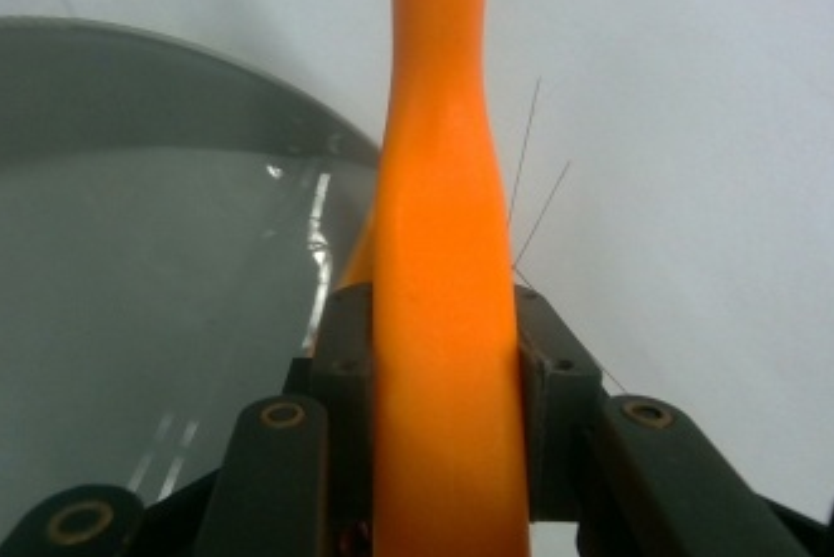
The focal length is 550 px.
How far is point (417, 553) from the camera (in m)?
0.074
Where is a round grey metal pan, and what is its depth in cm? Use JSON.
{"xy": [109, 195], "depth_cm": 15.9}
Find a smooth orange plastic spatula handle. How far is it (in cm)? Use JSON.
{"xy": [452, 487], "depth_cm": 7.6}
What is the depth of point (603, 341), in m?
0.154
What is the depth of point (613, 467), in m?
0.065
